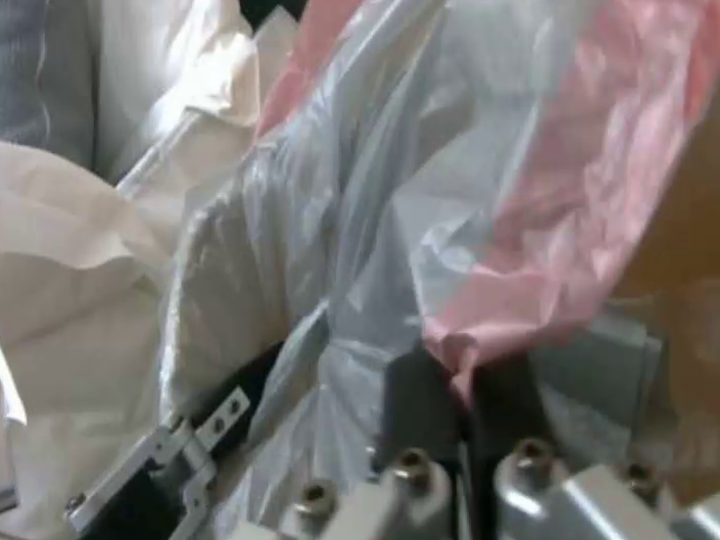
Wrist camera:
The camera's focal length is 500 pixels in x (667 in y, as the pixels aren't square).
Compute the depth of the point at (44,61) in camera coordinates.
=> Close to 59.5 centimeters.
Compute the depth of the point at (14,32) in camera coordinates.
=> Close to 57.5 centimeters.
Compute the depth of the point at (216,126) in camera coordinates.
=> Close to 61.9 centimeters.
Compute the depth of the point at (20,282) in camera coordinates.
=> Close to 36.0 centimeters.
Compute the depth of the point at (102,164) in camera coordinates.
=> Close to 70.5 centimeters.
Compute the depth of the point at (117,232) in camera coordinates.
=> Close to 42.9 centimeters.
